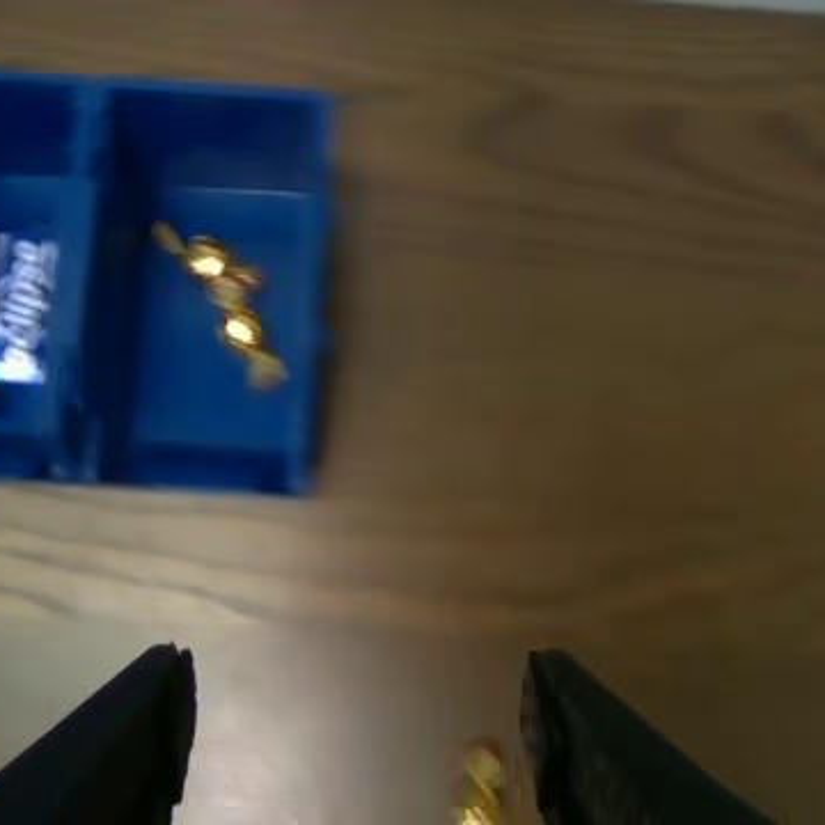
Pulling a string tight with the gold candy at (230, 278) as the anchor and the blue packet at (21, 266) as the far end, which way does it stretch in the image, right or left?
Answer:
Left
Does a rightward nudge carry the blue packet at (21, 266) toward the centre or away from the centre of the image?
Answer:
Toward the centre
